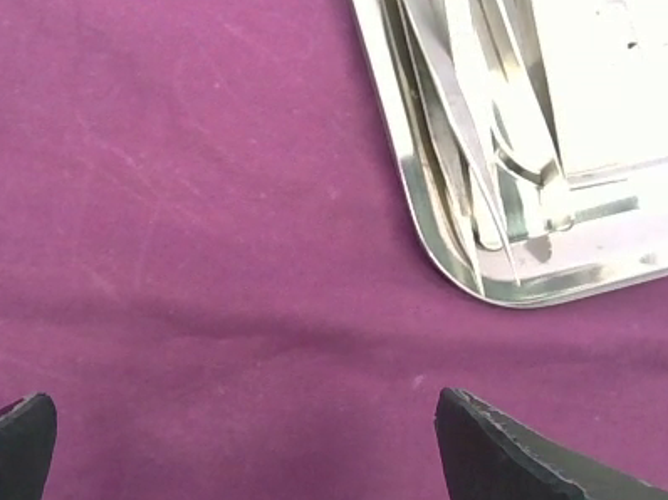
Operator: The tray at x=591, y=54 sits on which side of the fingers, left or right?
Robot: From what I can see, right.
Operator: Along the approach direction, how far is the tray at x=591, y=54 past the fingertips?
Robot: Estimated 12.4 cm.
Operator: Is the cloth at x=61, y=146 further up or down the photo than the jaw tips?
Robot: The cloth at x=61, y=146 is further up in the photo.
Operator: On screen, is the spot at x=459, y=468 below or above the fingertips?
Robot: The spot at x=459, y=468 appears below the fingertips in the picture.
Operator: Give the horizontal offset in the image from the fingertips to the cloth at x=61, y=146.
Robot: Just about 5.7 cm to the left.
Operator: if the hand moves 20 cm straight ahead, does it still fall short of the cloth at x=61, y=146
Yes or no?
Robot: No.
